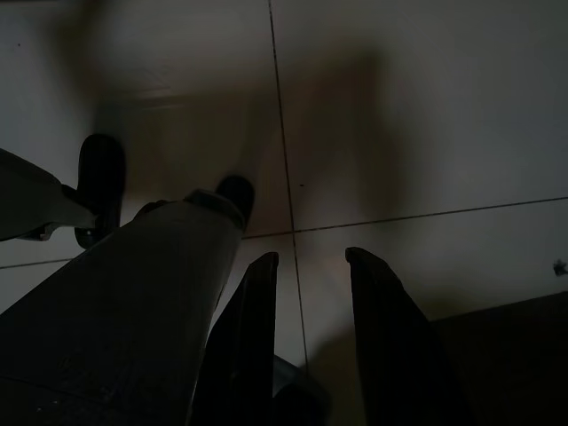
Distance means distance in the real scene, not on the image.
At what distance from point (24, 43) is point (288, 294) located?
24.12 inches

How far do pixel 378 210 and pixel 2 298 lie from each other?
682 millimetres

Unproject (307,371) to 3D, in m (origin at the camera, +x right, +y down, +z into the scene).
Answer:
(0.049, 0.324, 0.698)

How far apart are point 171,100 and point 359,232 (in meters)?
0.405

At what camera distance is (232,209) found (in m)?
0.311

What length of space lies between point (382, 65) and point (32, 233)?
0.590 meters

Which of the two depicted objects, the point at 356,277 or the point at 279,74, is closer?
the point at 356,277

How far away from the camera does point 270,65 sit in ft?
1.998

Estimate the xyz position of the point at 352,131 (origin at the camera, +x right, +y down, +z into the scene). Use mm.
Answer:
(124, -132, 633)

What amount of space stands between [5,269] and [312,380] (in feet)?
1.941

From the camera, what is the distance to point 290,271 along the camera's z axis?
2.155ft

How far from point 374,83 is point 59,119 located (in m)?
0.542

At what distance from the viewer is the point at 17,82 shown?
0.588 metres

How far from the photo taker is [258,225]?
0.647 metres

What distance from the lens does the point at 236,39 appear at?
602mm

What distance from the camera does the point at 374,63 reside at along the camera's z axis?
62.1cm

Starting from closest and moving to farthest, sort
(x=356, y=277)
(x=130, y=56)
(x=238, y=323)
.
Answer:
1. (x=238, y=323)
2. (x=356, y=277)
3. (x=130, y=56)

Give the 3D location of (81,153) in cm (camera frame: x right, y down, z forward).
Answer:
(-34.1, -9.0, 60.3)

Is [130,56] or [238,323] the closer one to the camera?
[238,323]

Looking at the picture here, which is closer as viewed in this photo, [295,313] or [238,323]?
[238,323]

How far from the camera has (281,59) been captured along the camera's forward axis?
1.985 feet

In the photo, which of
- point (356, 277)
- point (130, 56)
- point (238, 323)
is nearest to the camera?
point (238, 323)

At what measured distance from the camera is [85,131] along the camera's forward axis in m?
0.609
